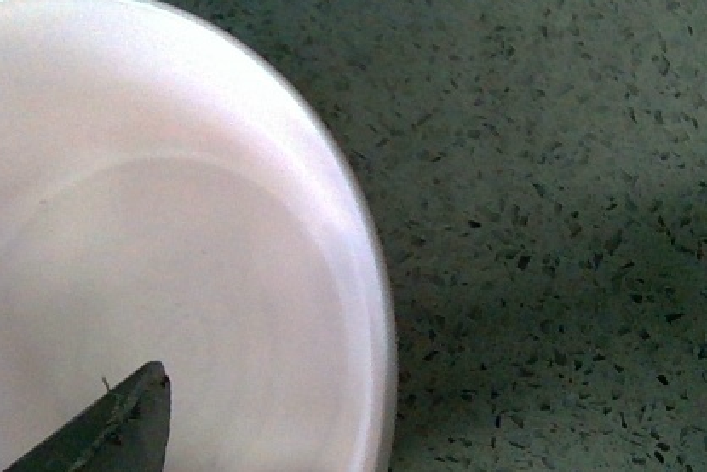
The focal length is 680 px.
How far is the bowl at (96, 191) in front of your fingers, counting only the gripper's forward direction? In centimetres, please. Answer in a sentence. The approach depth from the fingertips to the bowl at (96, 191) is about 5.2 cm.
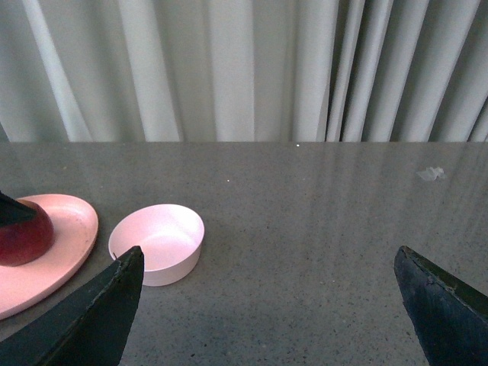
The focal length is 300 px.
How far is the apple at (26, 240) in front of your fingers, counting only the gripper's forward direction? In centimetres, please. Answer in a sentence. The approach depth from the fingertips to the apple at (26, 240) is about 22.5 cm.
